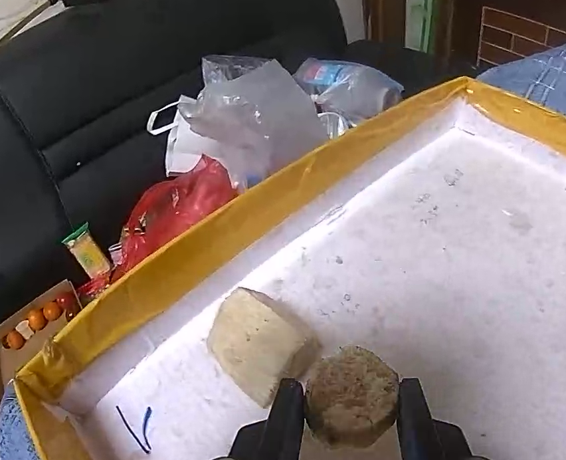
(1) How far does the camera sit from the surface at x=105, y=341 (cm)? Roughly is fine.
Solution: 14
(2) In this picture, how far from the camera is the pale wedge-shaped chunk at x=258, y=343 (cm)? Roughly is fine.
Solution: 13
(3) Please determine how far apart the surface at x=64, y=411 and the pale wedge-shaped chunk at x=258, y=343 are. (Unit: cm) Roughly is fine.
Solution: 8
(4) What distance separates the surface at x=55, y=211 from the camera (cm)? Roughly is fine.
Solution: 69
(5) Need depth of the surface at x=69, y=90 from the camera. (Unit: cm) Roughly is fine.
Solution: 69
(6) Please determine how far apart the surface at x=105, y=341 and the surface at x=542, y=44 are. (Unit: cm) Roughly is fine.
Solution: 107
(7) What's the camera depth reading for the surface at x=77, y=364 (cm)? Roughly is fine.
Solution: 13
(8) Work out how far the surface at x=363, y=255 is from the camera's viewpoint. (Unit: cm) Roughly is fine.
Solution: 19
